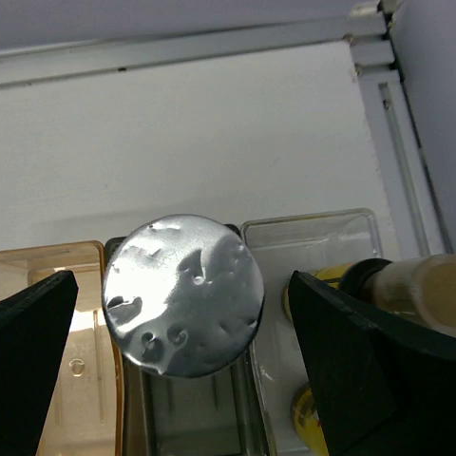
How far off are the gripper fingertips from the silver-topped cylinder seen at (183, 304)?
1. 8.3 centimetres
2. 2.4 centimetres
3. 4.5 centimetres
2
